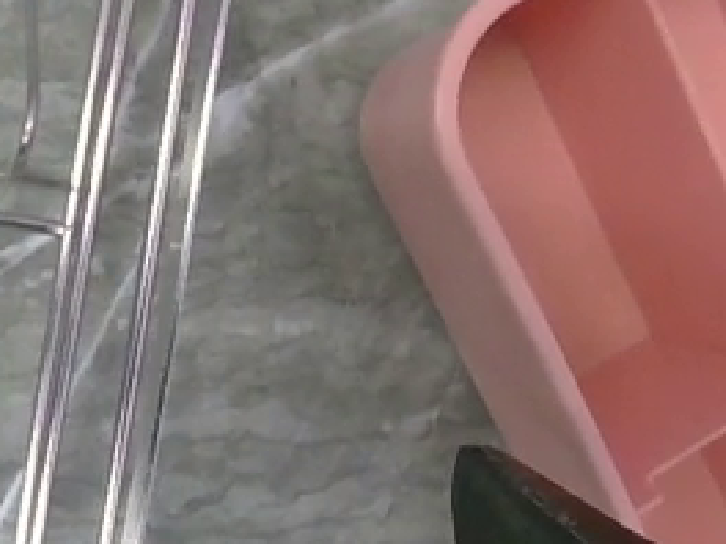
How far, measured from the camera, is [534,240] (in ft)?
1.051

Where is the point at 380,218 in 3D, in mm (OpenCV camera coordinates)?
(4, -15, 308)

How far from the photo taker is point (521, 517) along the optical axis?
0.122m

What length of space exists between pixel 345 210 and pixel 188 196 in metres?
0.044

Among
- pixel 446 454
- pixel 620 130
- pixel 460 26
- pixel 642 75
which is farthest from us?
pixel 446 454

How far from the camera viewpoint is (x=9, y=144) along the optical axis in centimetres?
27.4

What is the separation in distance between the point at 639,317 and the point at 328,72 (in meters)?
0.118

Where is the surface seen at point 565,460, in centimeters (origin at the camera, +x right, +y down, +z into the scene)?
(4.7, 4.5, 26.2)

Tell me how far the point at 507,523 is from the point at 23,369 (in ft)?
0.616

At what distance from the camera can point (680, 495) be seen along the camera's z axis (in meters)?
0.342

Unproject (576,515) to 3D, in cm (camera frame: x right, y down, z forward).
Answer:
(2.2, 2.6, 11.6)

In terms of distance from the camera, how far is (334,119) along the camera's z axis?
30.1 cm

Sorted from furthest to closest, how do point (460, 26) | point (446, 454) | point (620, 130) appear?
1. point (446, 454)
2. point (620, 130)
3. point (460, 26)

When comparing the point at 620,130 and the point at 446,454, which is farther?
the point at 446,454

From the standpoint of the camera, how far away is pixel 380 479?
1.038 feet

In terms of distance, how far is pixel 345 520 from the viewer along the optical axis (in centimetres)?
31.4

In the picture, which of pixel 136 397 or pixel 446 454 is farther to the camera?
pixel 446 454

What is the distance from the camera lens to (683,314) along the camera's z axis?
310 millimetres

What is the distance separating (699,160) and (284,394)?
0.122 meters

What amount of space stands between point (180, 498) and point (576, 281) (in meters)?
0.130

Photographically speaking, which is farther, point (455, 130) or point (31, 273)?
point (31, 273)

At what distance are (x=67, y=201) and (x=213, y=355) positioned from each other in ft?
0.190

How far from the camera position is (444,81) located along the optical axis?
0.220m
